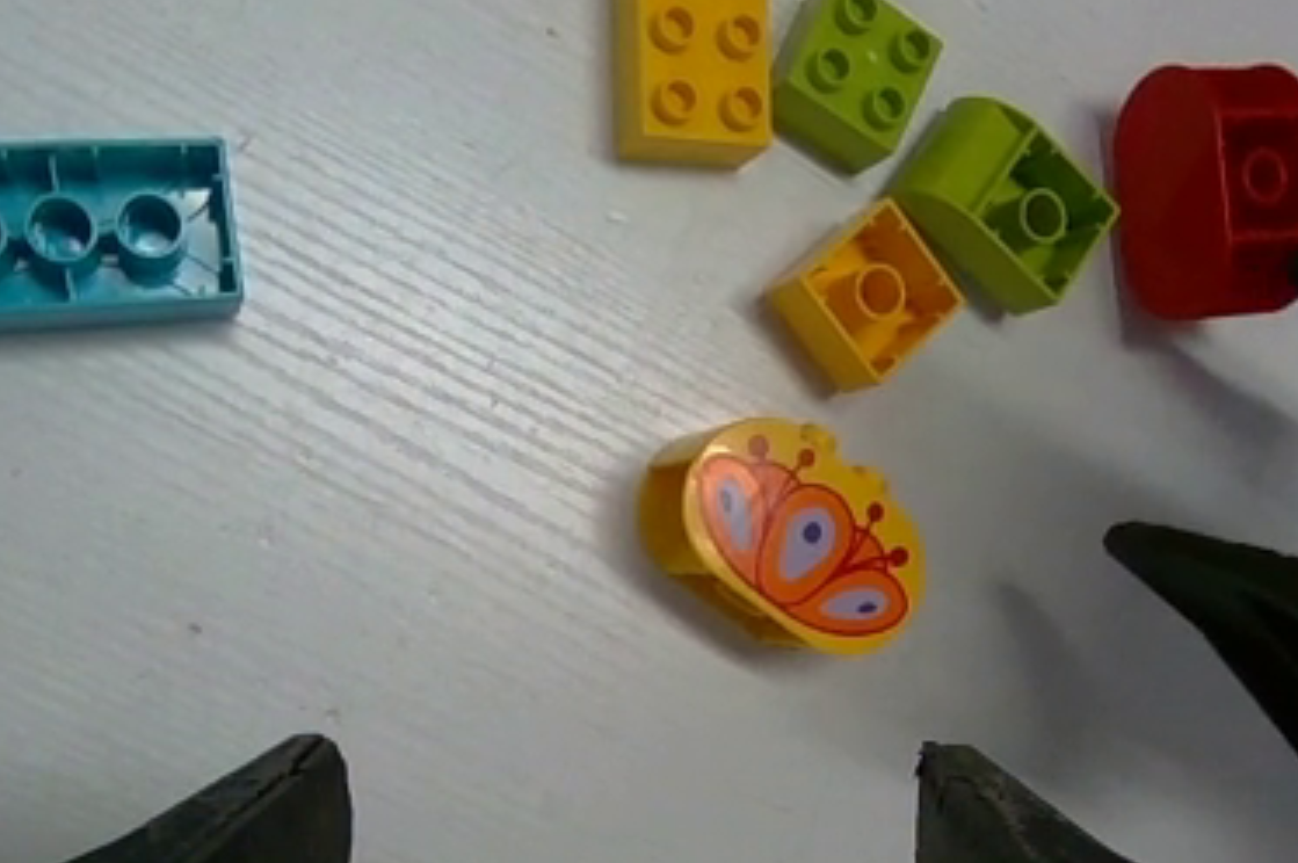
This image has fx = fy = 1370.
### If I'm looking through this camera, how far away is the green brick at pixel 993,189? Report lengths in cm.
Around 32.8cm

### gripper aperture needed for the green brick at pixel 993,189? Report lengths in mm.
Around 51mm

